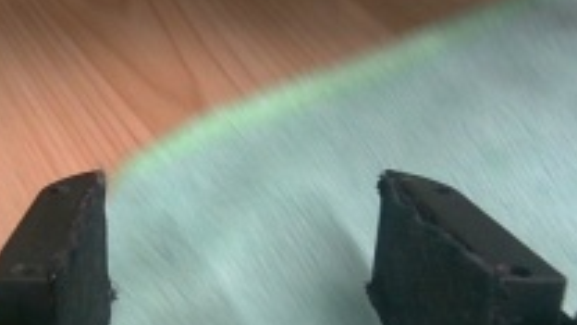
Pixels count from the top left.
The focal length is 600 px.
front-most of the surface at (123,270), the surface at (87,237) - the surface at (87,237)
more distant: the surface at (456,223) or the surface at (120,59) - the surface at (120,59)
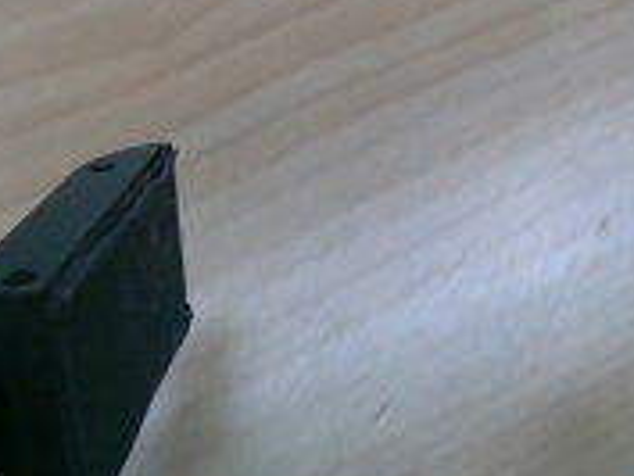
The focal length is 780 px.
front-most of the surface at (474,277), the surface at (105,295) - the surface at (105,295)
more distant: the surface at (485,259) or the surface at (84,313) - the surface at (485,259)
